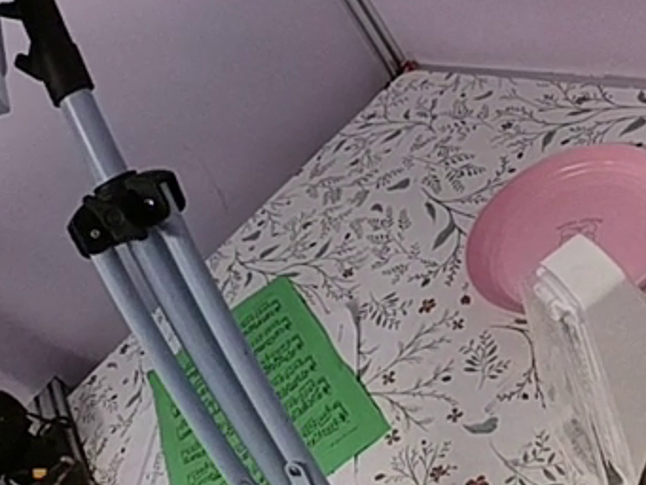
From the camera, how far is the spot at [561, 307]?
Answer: 25.0 centimetres from the camera.
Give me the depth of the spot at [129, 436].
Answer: I'd say 70.2 centimetres.
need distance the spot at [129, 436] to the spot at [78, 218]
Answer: They're about 47.5 centimetres apart.
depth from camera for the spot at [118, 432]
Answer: 72.0 centimetres.
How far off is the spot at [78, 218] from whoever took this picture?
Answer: Looks like 30.2 centimetres.
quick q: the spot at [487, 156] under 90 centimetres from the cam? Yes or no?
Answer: Yes
